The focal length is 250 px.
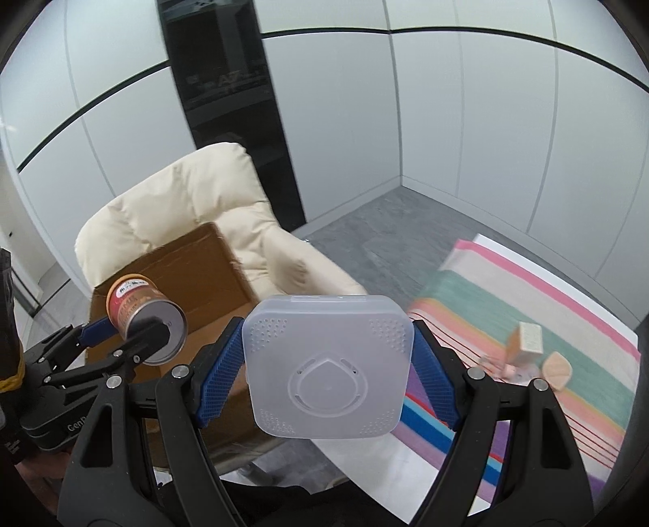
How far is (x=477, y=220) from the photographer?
4.010ft

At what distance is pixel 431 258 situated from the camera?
1.097 metres

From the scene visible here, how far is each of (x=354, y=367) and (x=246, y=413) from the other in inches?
7.29

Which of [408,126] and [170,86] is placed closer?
[170,86]

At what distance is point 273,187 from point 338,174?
1.241 feet

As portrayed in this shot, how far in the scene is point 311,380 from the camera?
10.0cm

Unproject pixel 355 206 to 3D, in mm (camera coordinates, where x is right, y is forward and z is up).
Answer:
(178, 1471, 292)

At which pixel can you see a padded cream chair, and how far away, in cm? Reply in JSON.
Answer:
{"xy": [182, 203], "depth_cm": 51.8}

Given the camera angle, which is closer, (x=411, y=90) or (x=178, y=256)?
(x=178, y=256)

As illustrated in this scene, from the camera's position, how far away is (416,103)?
1.141m

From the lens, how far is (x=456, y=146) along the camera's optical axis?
1098mm

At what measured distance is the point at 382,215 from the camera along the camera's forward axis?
54.82 inches

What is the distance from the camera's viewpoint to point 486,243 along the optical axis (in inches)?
19.09

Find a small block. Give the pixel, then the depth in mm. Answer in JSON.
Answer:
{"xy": [527, 343], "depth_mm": 259}

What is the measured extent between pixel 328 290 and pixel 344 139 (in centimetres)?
102.1

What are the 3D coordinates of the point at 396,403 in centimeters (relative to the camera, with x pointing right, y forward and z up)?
(3.4, 10.0, -7.0)

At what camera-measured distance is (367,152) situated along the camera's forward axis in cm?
130.8

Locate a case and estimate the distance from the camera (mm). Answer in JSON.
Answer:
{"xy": [327, 367], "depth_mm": 99}

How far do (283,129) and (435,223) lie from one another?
918 millimetres

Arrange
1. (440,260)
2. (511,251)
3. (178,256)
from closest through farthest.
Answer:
(178,256) < (511,251) < (440,260)

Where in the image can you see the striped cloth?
(567, 324)
